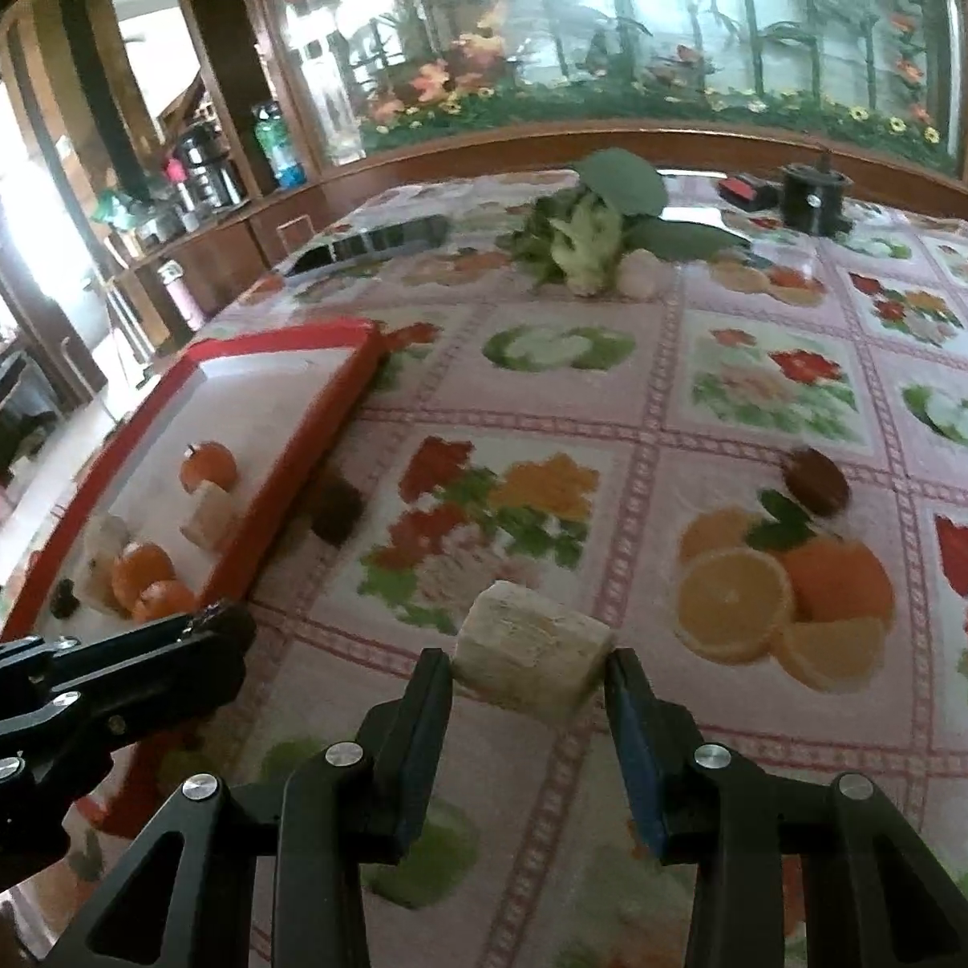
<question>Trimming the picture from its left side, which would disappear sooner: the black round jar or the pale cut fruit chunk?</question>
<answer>the pale cut fruit chunk</answer>
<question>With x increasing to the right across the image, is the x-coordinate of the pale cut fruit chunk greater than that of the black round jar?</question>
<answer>no</answer>
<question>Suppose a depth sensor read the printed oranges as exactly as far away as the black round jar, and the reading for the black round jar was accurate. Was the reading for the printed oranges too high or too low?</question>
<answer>too high</answer>
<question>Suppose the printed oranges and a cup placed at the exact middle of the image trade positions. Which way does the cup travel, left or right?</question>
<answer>right</answer>
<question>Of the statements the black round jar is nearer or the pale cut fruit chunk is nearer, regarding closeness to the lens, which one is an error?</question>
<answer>the black round jar is nearer</answer>
